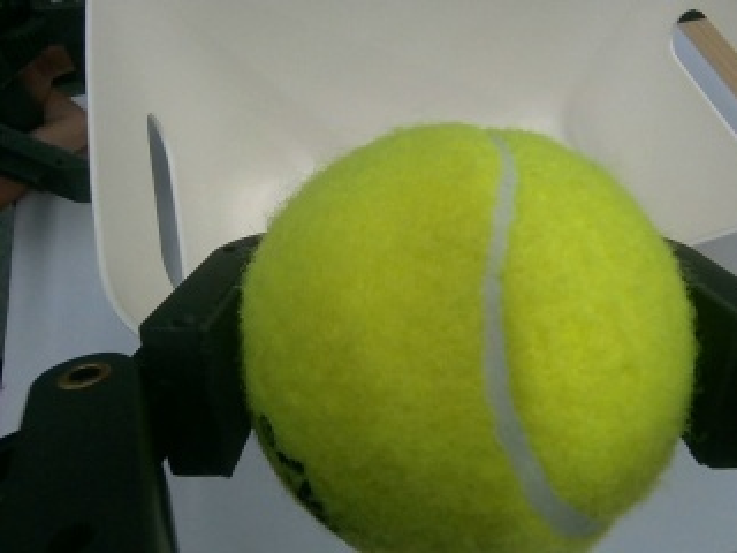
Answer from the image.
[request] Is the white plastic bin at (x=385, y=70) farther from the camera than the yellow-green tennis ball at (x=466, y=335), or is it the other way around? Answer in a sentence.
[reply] I'd go with the white plastic bin.
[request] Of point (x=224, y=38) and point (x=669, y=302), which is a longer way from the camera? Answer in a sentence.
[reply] Point (x=224, y=38) is the more distant one.
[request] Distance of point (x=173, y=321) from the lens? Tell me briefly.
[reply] Depth: 7.5 cm.
